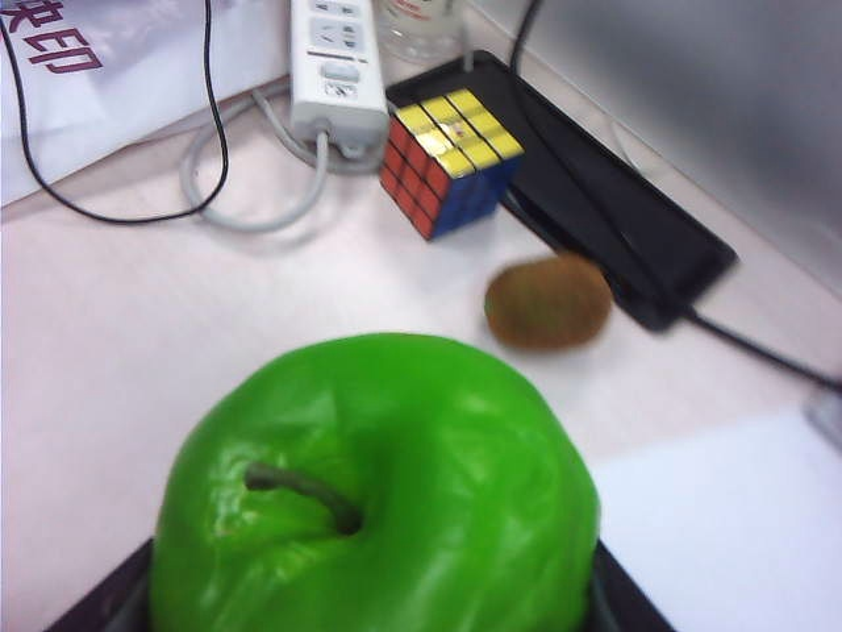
10 centimetres wide hole, the kiwi pass or not
Answer yes or no. -> Yes
Work out how far the apple at (375, 494) is from the kiwi at (549, 303). Answer in cm. -> 23.0 centimetres
The puzzle cube is how far from the camera in cm? -> 32.8 centimetres
